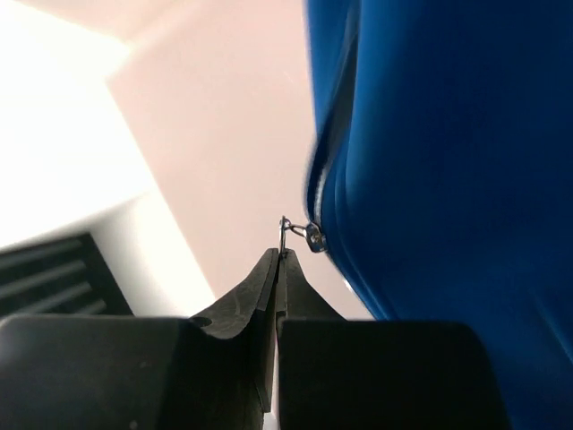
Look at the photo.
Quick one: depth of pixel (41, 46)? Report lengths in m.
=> 0.645 meters.
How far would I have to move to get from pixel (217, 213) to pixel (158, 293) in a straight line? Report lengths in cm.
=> 171.0 centimeters.
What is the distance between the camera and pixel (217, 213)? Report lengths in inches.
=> 30.4 inches.
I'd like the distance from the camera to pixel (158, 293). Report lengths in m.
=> 2.243 meters.
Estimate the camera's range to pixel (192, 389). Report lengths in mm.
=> 37 millimeters.
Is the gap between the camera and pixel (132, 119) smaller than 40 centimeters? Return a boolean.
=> False
